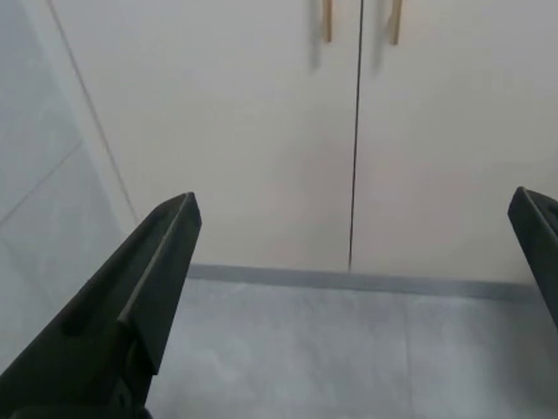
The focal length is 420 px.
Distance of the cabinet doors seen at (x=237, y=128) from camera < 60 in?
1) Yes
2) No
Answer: 1
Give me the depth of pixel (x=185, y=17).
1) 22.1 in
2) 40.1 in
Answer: 1
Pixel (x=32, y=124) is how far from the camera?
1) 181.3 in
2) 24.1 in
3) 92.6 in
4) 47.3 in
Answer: 2
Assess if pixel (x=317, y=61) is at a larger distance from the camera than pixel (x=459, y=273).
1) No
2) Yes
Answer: 1
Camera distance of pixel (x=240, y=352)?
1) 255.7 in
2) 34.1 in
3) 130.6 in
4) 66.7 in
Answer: 2
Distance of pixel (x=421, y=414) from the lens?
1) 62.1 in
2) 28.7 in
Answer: 2
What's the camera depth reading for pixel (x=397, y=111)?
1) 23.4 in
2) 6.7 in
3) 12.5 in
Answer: 1
